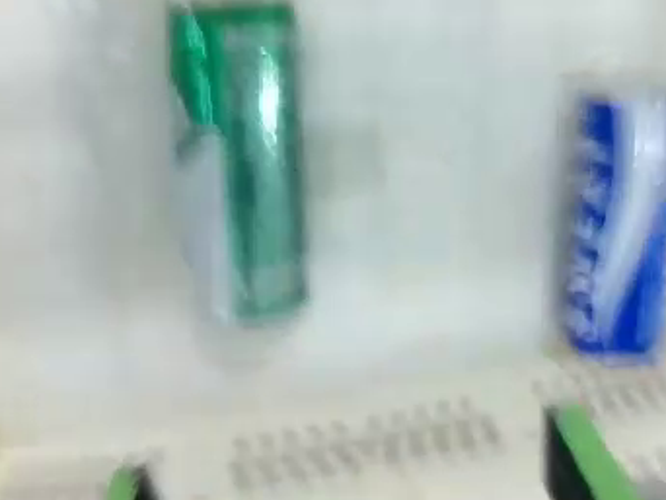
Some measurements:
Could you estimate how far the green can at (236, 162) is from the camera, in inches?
approximately 10.5 in
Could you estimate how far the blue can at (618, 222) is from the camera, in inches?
approximately 12.0 in
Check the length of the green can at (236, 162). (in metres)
approximately 0.127 m
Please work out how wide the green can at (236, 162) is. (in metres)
approximately 0.048 m
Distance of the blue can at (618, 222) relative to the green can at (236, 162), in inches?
approximately 6.9 in
